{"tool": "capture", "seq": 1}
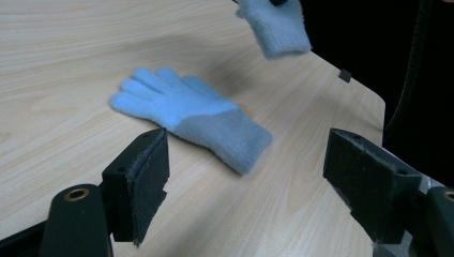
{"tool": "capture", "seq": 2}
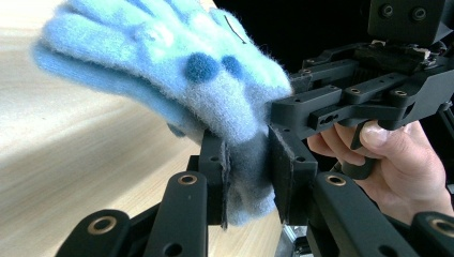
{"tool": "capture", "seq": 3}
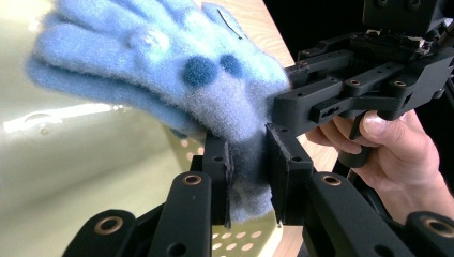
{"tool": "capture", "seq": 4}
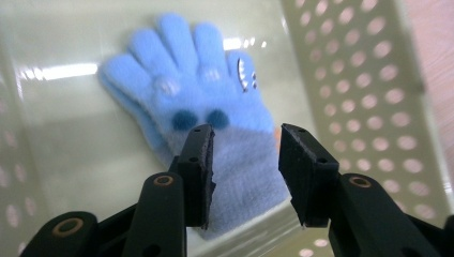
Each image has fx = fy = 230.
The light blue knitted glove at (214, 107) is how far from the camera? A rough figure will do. Estimated at 13 cm.
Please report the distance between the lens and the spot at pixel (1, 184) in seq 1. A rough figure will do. Maybe 12 cm.
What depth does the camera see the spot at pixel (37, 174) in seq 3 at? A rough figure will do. Estimated at 16 cm.
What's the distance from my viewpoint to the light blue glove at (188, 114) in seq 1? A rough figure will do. Roughly 19 cm.
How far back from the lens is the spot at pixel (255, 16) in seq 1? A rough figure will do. The camera is 17 cm from the spot at pixel (255, 16) in seq 1.
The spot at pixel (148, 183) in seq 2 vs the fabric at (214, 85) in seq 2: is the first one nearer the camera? nope
